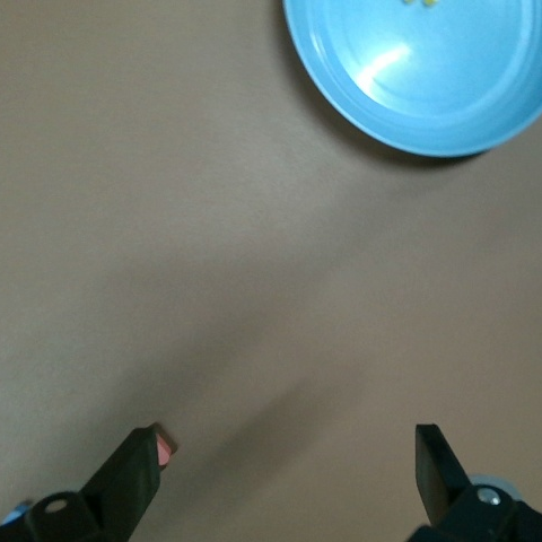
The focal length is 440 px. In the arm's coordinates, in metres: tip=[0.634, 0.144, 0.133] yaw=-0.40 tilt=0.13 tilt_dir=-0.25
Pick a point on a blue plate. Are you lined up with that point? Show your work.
Blue plate: at (445, 78)
Where the gripper would land: (273, 341)
Error right in the image ≈ 0.120 m
Error up in the image ≈ 0.177 m
Image right, in the arm's axes = (cos(yaw), sin(yaw)) = (cos(-0.40), sin(-0.40)) = (0.921, -0.389)
Image up, in the arm's axes = (-sin(yaw), cos(yaw)) = (0.389, 0.921)
Move = error right × image right + error up × image up = 0.120 × (0.921, -0.389) + 0.177 × (0.389, 0.921) = (0.179, 0.116) m
Target = tip + move = (0.634, 0.144) + (0.179, 0.116) = (0.813, 0.260) m
Length of the move = √(0.179² + 0.116²) = 0.213 m
Lined up (within 0.02 m)? 0.213 ≥ 0.02, so no
